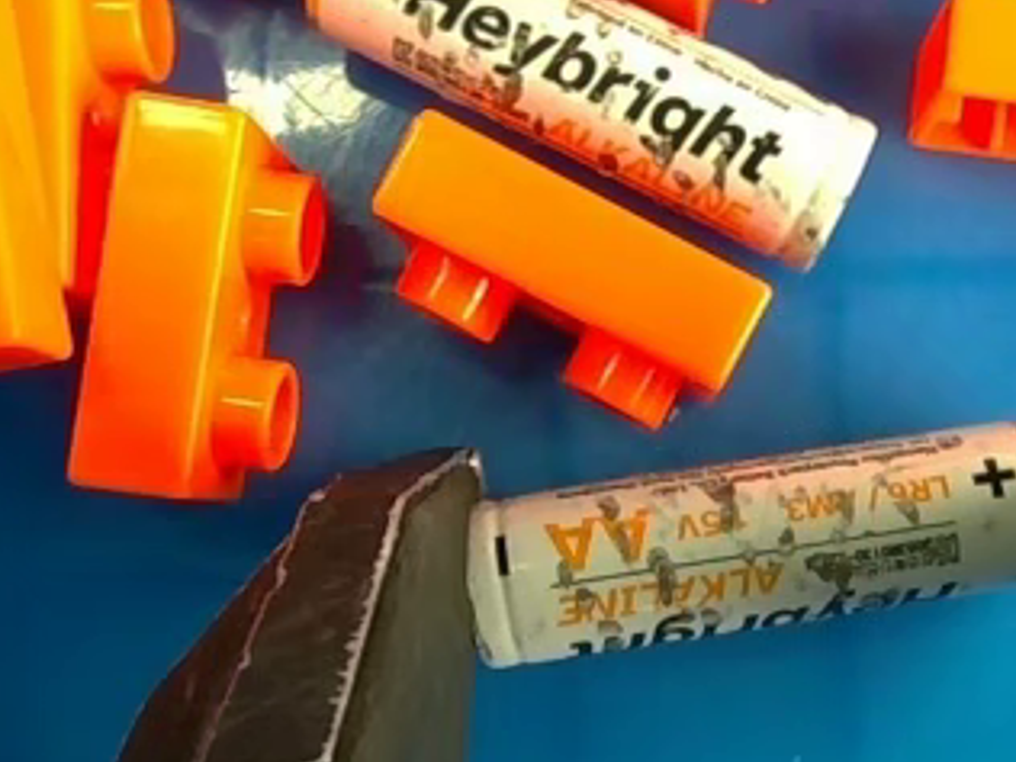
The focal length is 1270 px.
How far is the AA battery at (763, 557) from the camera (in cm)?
10.8
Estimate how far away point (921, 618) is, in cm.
10.7
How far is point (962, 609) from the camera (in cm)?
10.7
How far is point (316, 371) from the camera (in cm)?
10.7
